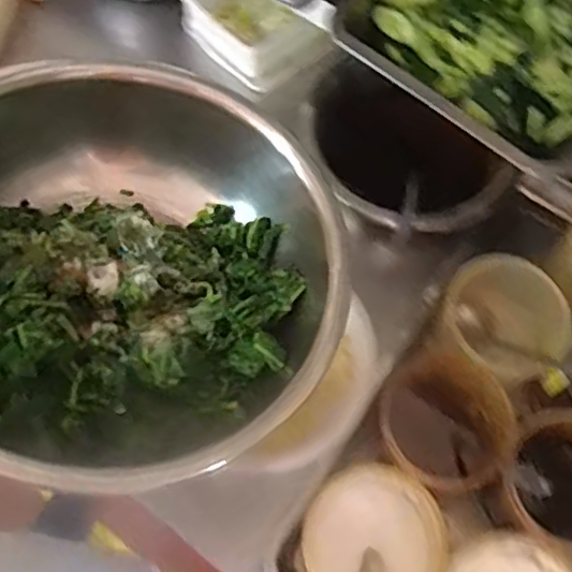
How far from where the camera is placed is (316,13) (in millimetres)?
727

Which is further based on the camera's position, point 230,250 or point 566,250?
point 566,250

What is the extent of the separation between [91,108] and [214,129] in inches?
5.21

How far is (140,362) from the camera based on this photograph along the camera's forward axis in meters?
0.62

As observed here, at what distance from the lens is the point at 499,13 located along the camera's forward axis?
2.241 feet

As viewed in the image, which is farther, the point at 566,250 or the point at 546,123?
the point at 566,250

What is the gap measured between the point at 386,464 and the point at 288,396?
0.21m

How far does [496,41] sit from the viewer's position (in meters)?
0.69

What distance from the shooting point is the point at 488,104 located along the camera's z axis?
68.9cm

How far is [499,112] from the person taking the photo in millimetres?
684

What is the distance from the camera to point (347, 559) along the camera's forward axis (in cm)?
71.9

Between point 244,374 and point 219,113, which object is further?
point 219,113

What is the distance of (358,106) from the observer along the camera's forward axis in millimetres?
953

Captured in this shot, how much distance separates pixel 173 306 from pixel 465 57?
1.256 ft

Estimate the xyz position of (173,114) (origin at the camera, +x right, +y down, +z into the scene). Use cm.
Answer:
(-12.5, -19.2, 77.6)

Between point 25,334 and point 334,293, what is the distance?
256 millimetres

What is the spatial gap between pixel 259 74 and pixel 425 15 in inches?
12.45

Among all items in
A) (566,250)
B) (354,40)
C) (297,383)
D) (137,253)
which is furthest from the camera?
(566,250)

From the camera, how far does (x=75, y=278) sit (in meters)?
0.63

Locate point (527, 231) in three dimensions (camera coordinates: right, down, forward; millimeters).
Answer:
(347, -79, 985)

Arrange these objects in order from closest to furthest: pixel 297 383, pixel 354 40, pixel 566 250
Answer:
pixel 297 383 → pixel 354 40 → pixel 566 250

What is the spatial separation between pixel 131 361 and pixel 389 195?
51.8cm

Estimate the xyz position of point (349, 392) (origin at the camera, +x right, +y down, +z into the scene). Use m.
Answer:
(0.069, 0.113, 0.765)
